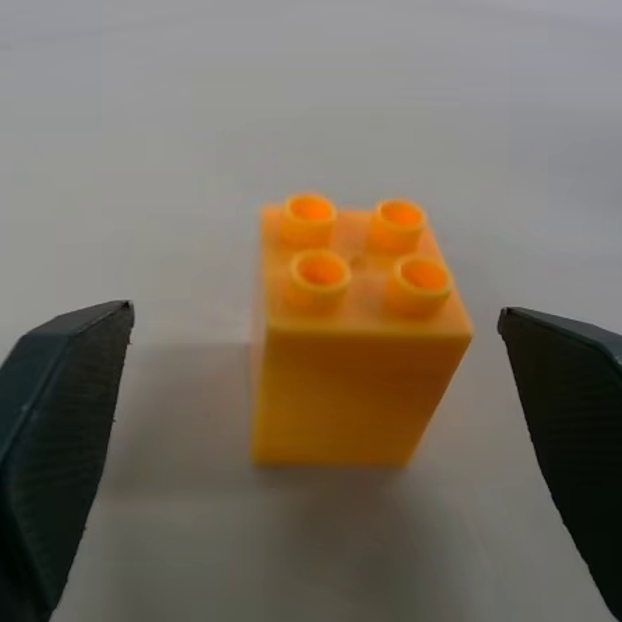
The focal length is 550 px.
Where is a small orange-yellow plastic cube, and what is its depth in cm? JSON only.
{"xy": [361, 336], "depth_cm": 8.6}
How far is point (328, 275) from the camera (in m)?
0.089
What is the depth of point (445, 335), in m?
0.086
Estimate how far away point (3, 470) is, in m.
0.056
